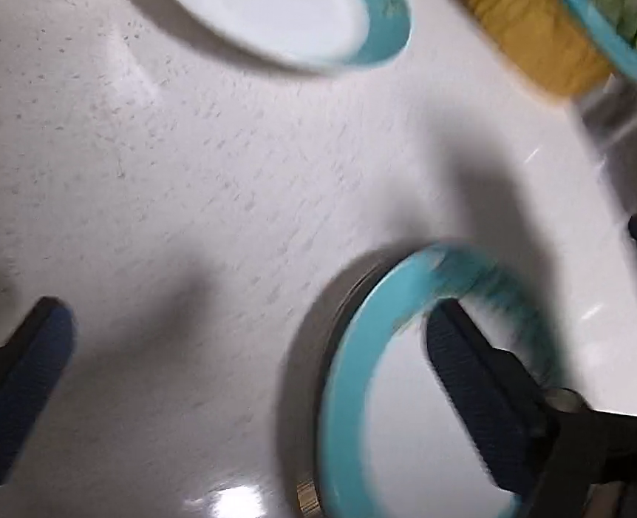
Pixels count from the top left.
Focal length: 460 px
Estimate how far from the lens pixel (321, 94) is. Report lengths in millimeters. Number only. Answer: 251
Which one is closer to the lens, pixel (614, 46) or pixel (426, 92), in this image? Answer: pixel (426, 92)
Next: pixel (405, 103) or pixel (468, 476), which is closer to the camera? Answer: pixel (468, 476)
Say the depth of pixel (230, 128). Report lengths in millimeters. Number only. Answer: 213
